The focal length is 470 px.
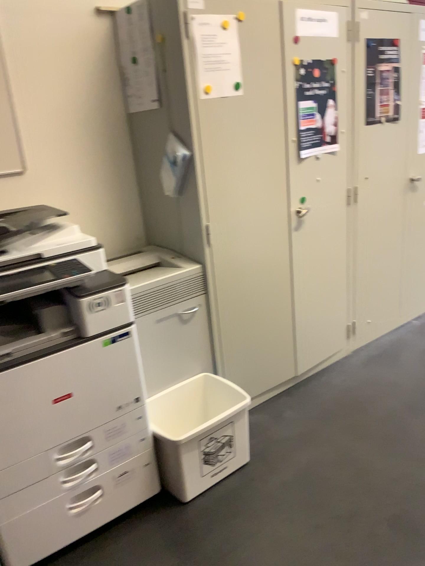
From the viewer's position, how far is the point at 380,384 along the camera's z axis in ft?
8.18

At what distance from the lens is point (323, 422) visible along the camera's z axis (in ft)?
7.32

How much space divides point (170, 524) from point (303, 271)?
1.32 metres

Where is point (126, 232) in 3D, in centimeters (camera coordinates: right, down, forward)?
(-42, -22, 232)

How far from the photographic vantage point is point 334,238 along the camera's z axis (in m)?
2.55

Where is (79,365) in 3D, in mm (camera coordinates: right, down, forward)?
(-432, 289, 1541)

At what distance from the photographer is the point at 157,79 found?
2016 millimetres

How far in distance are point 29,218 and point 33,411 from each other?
77cm

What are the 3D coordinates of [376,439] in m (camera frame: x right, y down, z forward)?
(0.73, 0.72, 2.08)

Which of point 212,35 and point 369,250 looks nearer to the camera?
point 212,35

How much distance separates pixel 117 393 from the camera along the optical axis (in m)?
1.65

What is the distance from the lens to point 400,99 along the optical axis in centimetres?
263

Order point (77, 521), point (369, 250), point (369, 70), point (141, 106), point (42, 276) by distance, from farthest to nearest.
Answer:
point (369, 250) → point (369, 70) → point (141, 106) → point (77, 521) → point (42, 276)

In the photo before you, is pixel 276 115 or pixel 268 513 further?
pixel 276 115

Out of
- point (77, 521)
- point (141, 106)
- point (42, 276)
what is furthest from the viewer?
point (141, 106)

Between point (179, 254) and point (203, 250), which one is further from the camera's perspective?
point (179, 254)

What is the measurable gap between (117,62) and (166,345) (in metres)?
1.28

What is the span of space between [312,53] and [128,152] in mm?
963

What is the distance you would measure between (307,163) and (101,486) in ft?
5.51

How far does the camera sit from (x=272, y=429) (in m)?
2.23

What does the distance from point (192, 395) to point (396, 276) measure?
1580 mm

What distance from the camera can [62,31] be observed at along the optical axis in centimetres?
196

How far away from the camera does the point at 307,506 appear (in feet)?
5.79
